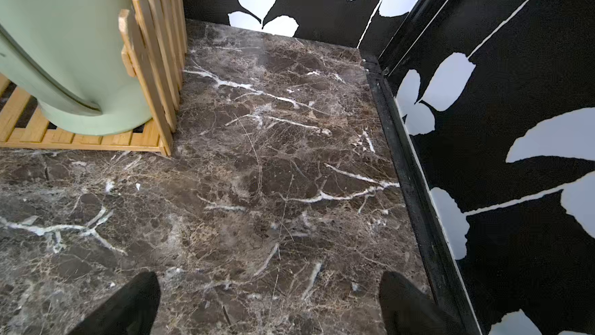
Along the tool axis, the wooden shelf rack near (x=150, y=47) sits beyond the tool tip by 6.5 in.
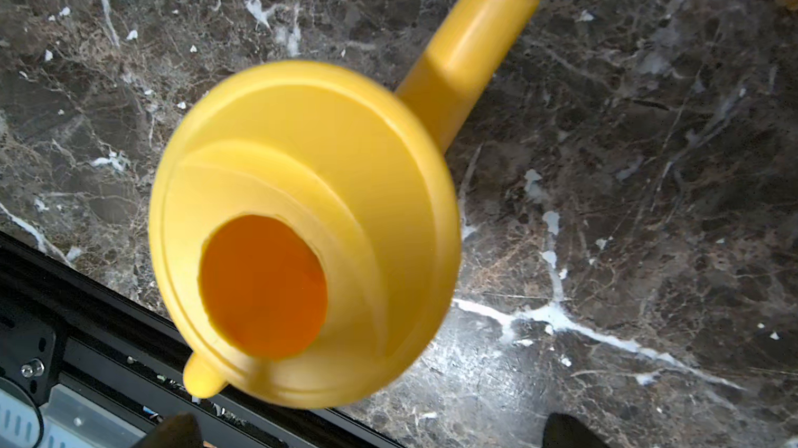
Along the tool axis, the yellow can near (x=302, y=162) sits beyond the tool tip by 1.1 in.
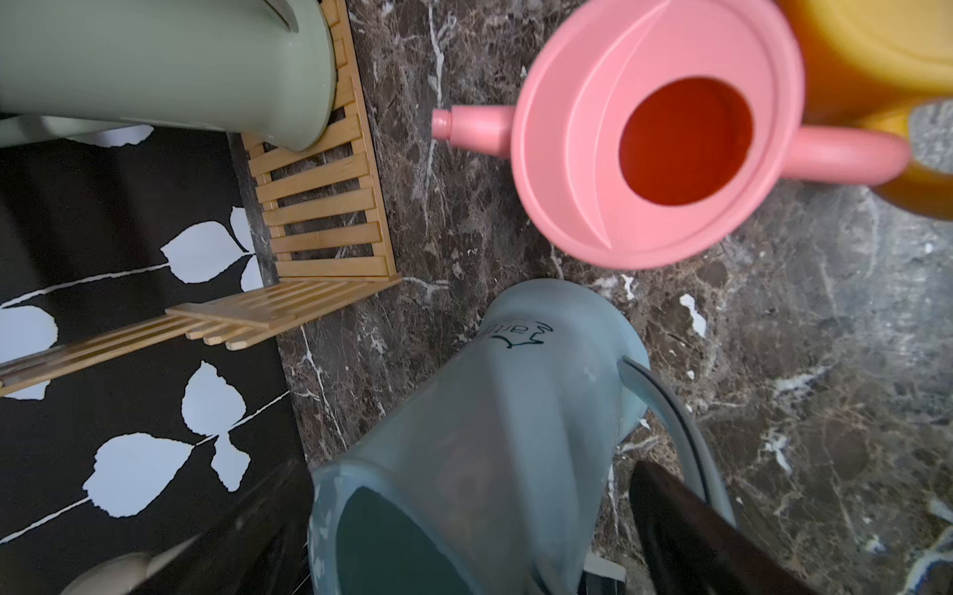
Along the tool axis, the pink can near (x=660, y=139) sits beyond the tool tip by 2.9 in.
